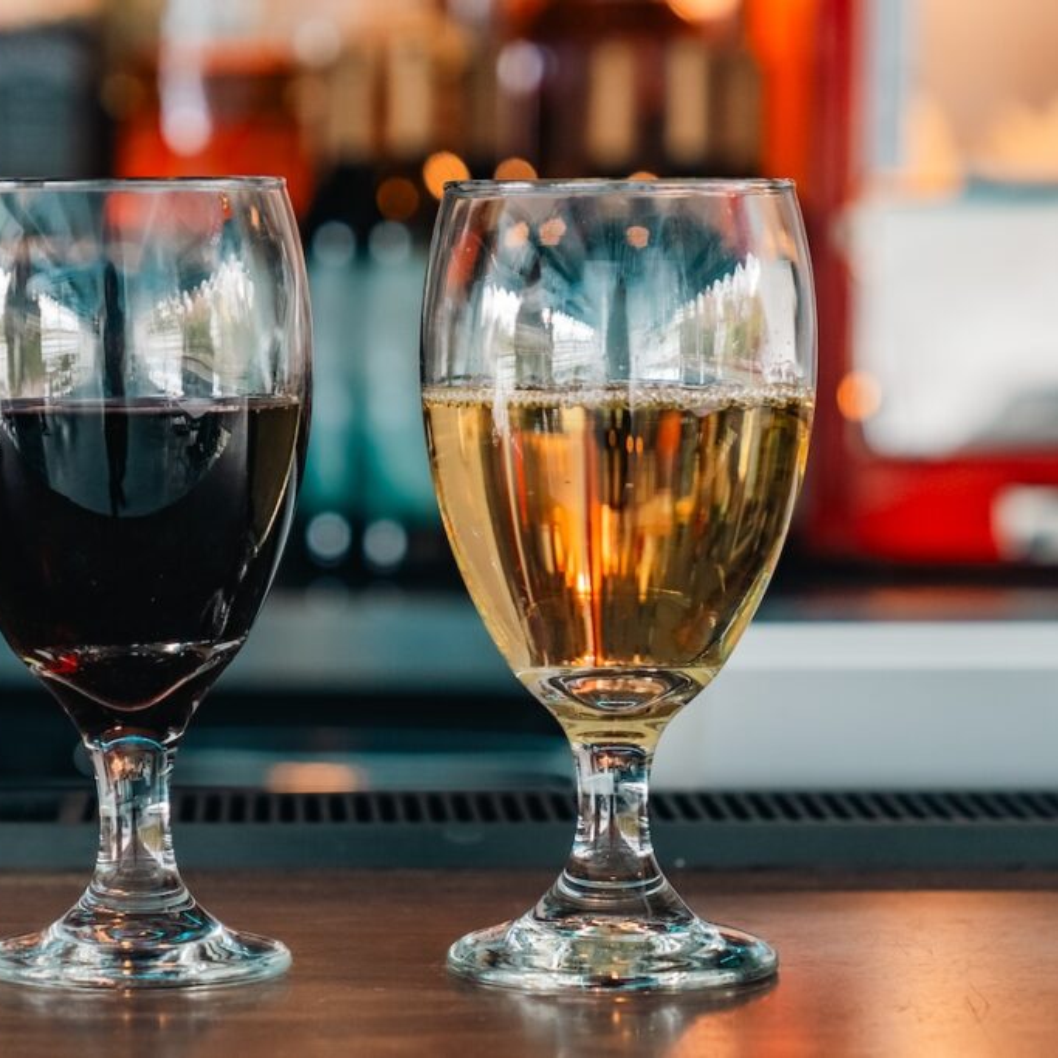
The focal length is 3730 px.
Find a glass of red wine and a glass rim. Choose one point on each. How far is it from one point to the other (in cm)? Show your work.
Glass of red wine: pixel (123, 494), depth ≈ 76.1 cm
Glass rim: pixel (110, 183), depth ≈ 74.9 cm
Offset across the image ≈ 6.3 cm
Depth offset = 76.1 - 74.9 = 1.2 cm
Total distance = √(offset across the image² + depth offset²) = √(6.3² + 1.2²) = 6.4 cm
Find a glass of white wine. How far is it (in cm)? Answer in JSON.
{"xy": [618, 510], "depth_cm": 75.8}
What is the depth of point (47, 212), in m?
0.750
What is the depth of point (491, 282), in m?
0.763
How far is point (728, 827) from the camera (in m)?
0.897
